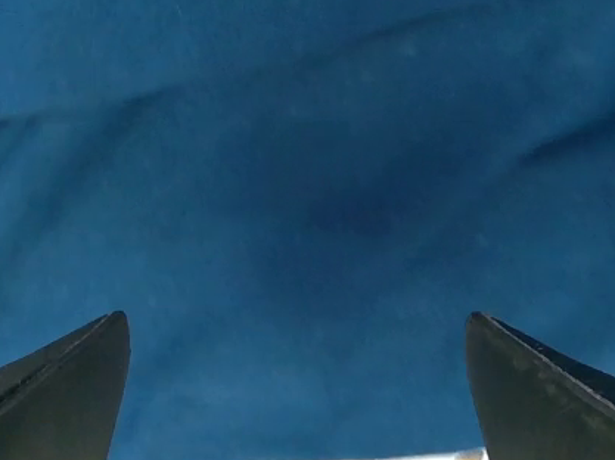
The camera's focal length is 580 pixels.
Prompt: Robot self-check: advance 3 cm in gripper direction; still short of the blue cloth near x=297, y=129?
Response: yes

